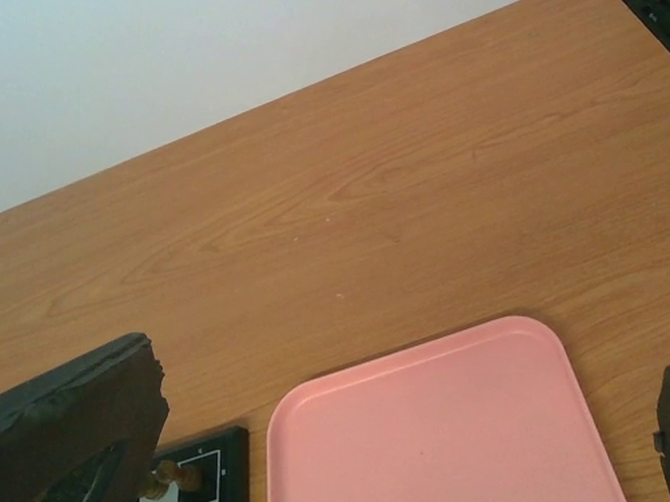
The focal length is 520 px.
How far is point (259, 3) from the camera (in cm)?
55.7
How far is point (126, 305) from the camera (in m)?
0.52
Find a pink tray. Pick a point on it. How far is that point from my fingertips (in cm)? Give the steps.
Where the fingertips would meet: pixel (414, 374), depth ~ 9.5 cm
Pink tray: pixel (471, 419), depth ~ 34.9 cm
Forward = object depth - fingertip depth = 34.9 - 9.5 = 25.4 cm
Right of the fingertips ~ 4.1 cm
Down from the fingertips ~ 12.1 cm
Total distance = sqrt(forward**2 + right**2 + down**2) = sqrt(25.4**2 + 4.1**2 + 12.1**2) = 28.4 cm
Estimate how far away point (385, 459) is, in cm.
35.1
